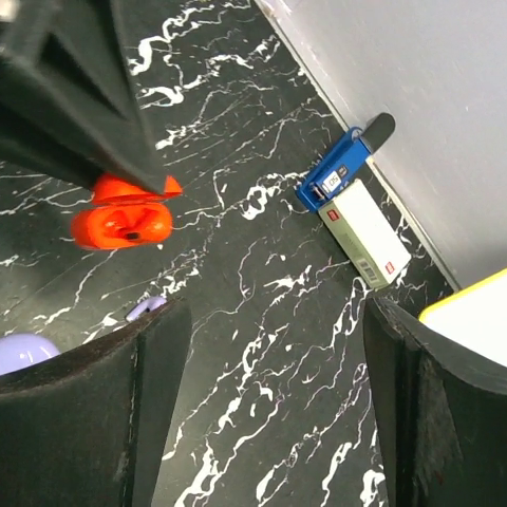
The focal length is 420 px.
**Question:** Do I correct left or right to get aligned with the white box at pixel <362, 241>?
**Answer:** Right

**Question:** Align with the blue marker at pixel <336, 174>: left or right?
**Answer:** Right

